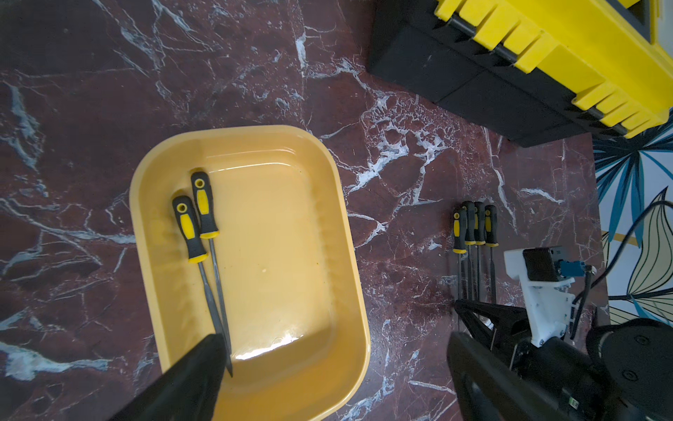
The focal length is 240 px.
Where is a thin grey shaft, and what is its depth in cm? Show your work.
Position in the image: (216, 269)
Endpoints: (210, 238), (229, 352)
Span in the image = √((229 - 210)² + (352 - 238)²) = 116 px
Physical span ≈ 10.9 cm
Distance = focal length × physical span / span in the image = 240 × 10.9 / 116 = 22.6 cm
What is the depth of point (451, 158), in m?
0.368
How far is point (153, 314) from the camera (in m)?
0.168
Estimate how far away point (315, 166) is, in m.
0.245
